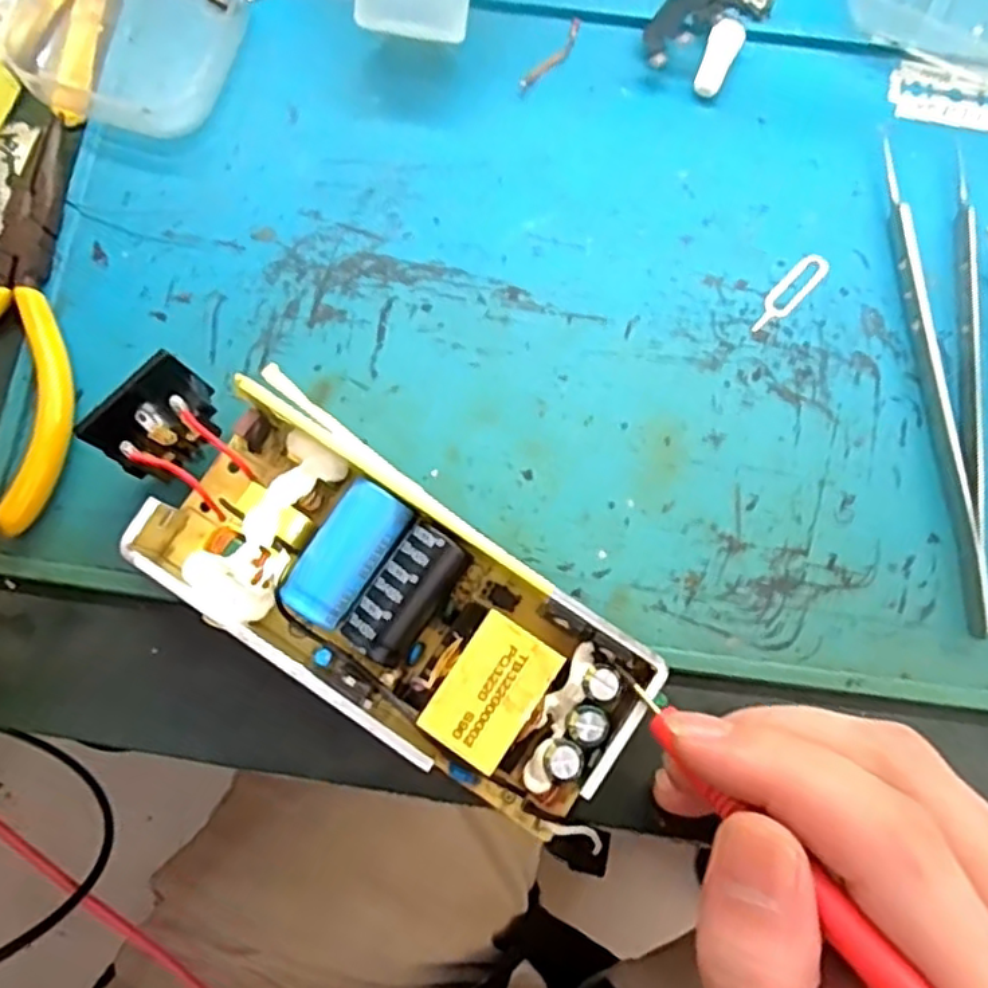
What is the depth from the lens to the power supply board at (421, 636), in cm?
20.8
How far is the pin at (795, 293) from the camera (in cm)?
24.4
